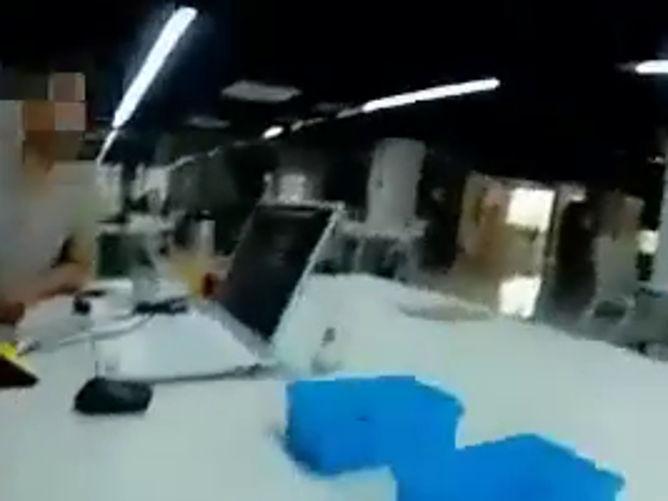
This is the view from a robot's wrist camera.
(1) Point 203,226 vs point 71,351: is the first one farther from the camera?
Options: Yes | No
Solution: Yes
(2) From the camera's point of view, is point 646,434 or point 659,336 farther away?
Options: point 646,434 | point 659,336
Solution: point 659,336
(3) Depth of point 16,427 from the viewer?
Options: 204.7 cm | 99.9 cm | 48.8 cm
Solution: 48.8 cm
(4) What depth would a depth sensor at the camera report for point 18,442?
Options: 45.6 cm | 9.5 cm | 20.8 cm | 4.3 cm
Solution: 45.6 cm
